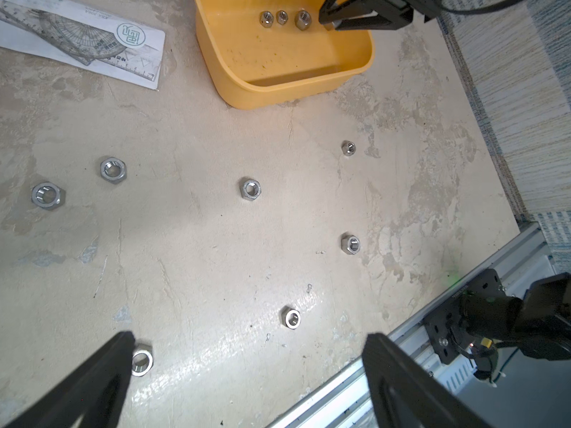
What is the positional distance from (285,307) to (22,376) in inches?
10.40

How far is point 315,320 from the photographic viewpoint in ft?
1.078

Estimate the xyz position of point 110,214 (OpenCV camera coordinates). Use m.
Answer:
(-0.187, 0.001, 0.234)

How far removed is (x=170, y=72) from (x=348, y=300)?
0.369 m

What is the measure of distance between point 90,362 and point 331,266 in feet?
1.015

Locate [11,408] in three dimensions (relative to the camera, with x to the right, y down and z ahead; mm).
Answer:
(-238, 159, 182)

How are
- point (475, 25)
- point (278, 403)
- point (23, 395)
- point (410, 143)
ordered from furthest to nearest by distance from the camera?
point (475, 25) → point (410, 143) → point (278, 403) → point (23, 395)

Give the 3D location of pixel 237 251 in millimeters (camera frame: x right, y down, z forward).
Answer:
(-61, 43, 292)

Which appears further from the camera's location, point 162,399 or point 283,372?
point 283,372

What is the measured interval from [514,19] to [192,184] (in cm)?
67.8

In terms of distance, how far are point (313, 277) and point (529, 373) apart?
0.475m

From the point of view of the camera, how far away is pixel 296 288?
32.2 centimetres

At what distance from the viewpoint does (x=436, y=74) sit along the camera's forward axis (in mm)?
532

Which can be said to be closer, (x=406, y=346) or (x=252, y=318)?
(x=252, y=318)

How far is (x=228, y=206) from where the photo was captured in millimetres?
294

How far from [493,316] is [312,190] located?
0.323 m

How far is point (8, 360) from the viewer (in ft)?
0.604

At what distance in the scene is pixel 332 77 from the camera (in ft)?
1.021

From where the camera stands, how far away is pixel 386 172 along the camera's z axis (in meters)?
0.426

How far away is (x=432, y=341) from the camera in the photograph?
40.9 centimetres

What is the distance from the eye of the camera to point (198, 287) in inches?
10.47

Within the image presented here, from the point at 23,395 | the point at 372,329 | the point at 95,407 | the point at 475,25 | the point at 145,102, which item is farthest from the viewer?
the point at 475,25
